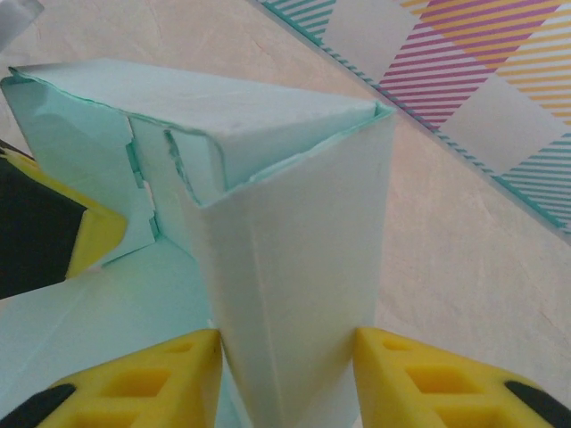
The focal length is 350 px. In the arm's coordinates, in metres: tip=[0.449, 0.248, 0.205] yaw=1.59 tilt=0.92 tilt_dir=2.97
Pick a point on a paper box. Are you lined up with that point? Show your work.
Paper box: pixel (248, 185)
Where the gripper would land if it went straight down: (286, 347)
Gap right in the image ≈ -0.018 m
Gap up in the image ≈ 0.021 m
Image right, in the arm's axes = (cos(yaw), sin(yaw)) = (cos(1.59), sin(1.59)) = (-0.019, 1.000)
Image up, in the arm's axes = (-sin(yaw), cos(yaw)) = (-1.000, -0.019)
Move = gap right × image right + gap up × image up = -0.018 × (-0.019, 1.000) + 0.021 × (-1.000, -0.019) = (-0.021, -0.018) m
Goal = tip + move = (0.449, 0.248) + (-0.021, -0.018) = (0.428, 0.230) m
Length of the move = √((-0.021)² + (-0.018)²) = 0.028 m
Lined up (within 0.02 m)? 0.028 ≥ 0.02, so no
